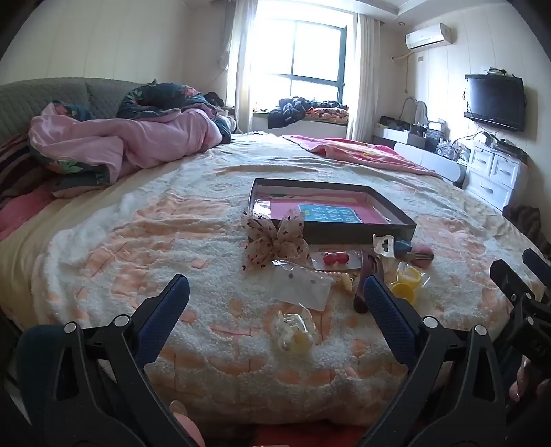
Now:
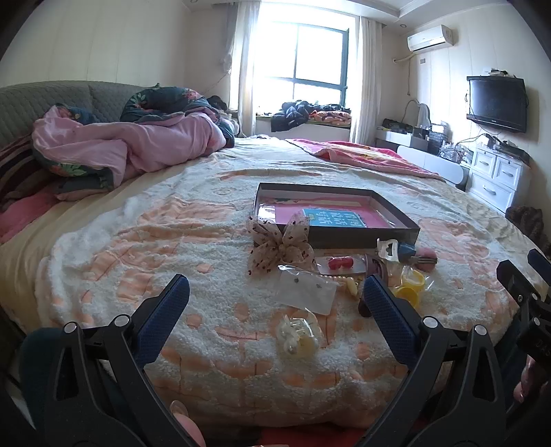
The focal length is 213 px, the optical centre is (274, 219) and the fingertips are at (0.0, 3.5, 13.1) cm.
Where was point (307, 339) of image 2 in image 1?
[302, 335]
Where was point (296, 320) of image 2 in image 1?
[290, 315]
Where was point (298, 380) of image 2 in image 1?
[293, 377]
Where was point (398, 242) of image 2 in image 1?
[394, 238]
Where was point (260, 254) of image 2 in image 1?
[254, 249]
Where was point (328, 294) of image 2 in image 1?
[322, 290]
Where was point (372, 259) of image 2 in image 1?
[367, 255]
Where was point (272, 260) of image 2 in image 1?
[267, 255]
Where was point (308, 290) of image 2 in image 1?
[303, 285]
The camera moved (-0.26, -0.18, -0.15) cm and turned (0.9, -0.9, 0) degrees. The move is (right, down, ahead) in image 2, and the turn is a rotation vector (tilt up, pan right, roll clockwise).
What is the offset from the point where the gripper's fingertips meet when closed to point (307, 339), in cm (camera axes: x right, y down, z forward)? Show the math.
Same point in image 1: (302, 335)
Lens distortion: too large to triangulate
Depth ≈ 16.2 cm
Right of the camera ≈ 2.9 cm
Down from the camera ≈ 10.5 cm
Offset = (right, down, depth) - fingertips = (2.9, 10.5, 16.2) - (0.0, 3.5, 13.1) = (2.9, 7.0, 3.1) cm
Between the fingers? no
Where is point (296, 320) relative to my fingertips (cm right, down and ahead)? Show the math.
Same point in image 1: (290, 315)
Lens distortion: small
With the camera's turn undone = (290, 315) rotated by (-0.9, 0.9, 0) degrees = (293, 319)
Shift in x = 293 - 296 = -3 px, too small to triangulate
Depth ≈ 18.4 cm
Right of the camera ≈ 2.0 cm
Down from the camera ≈ 9.6 cm
Offset = (right, down, depth) - fingertips = (2.0, 9.6, 18.4) - (0.0, 3.5, 13.1) = (2.0, 6.1, 5.3) cm
Between the fingers? no
